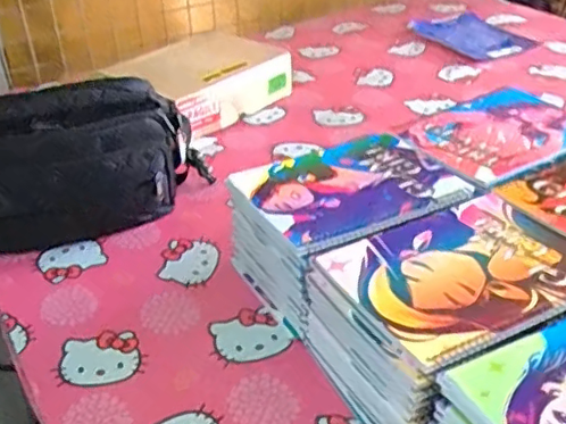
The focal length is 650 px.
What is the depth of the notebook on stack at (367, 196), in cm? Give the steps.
Edge pixels: (228, 179), (476, 190)
True size ≈ 25.1 cm
Size in the image = sqrt((476 - 228)^2 + (190 - 179)^2) = 248 px
Distance = focal length * true size / size in the image = 650 * 25.1 / 248 = 65.8 cm
